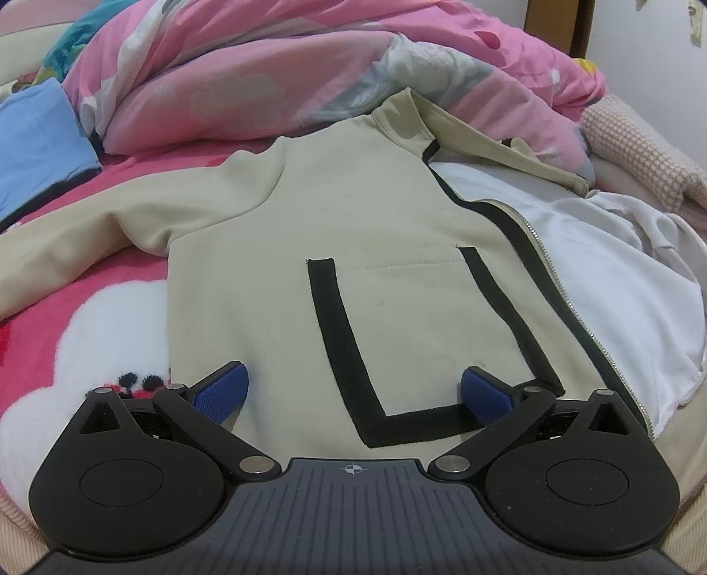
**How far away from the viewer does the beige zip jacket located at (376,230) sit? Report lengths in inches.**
9.4

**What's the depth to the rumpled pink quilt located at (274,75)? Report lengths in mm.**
322

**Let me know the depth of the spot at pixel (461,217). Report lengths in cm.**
27.1

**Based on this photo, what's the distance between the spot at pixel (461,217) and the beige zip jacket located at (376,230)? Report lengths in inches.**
3.3

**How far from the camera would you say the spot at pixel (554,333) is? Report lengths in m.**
0.183

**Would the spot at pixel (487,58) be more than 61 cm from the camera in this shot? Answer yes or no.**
no

